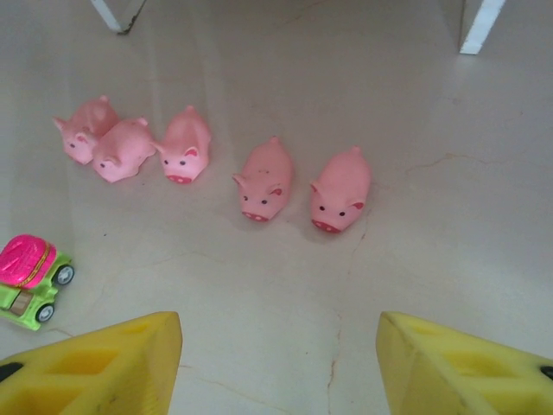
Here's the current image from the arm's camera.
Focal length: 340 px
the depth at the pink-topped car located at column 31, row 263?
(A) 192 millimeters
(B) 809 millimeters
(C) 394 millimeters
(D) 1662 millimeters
A
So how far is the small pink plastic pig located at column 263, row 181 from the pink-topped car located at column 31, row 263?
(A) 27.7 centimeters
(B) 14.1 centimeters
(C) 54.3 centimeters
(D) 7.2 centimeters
B
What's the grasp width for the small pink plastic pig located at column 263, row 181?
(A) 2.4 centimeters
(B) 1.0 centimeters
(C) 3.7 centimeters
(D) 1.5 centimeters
C
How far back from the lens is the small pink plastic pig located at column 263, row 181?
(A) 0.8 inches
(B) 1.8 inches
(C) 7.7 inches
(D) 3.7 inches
C
